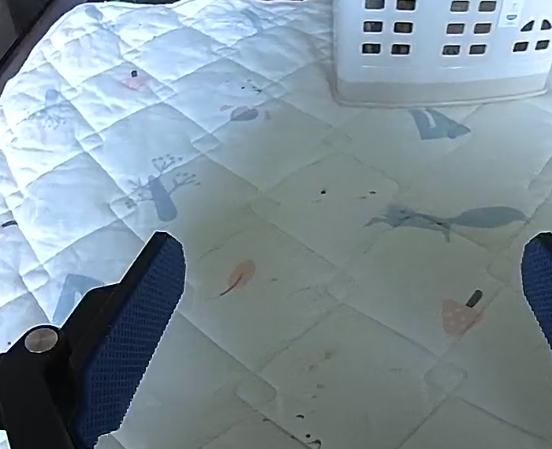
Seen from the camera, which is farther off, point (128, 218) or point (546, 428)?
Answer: Comparing point (546, 428) and point (128, 218), the more distant object is point (128, 218).
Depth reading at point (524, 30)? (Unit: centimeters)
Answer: In camera coordinates, point (524, 30) has a depth of 31.7 cm.
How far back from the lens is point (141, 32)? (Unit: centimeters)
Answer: Point (141, 32) sits 46.2 cm from the camera.
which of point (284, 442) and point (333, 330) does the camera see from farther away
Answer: Of point (284, 442) and point (333, 330), the more distant from the viewpoint is point (333, 330).
